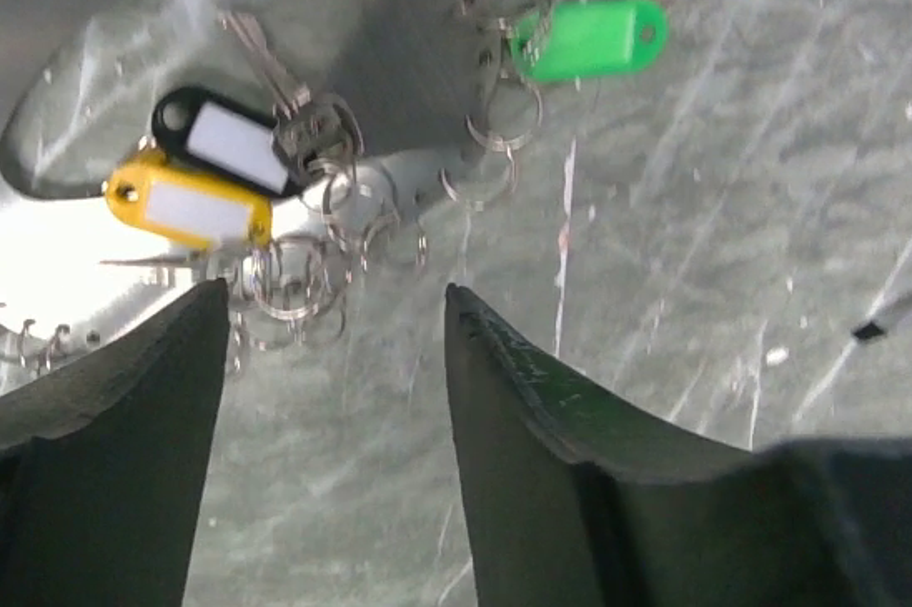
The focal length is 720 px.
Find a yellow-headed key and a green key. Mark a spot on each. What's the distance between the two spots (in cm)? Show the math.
Yellow-headed key: at (167, 200), depth ≈ 20.8 cm
Green key: at (598, 37), depth ≈ 20.9 cm
Gap across the image ≈ 13.4 cm
Depth gap = 20.9 - 20.8 = 0.1 cm
Distance = sqrt(gap across the image^2 + depth gap^2) = sqrt(13.4^2 + 0.1^2) = 13.4 cm
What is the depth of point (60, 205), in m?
0.214
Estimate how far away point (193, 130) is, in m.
0.202
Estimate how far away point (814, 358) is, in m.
0.263
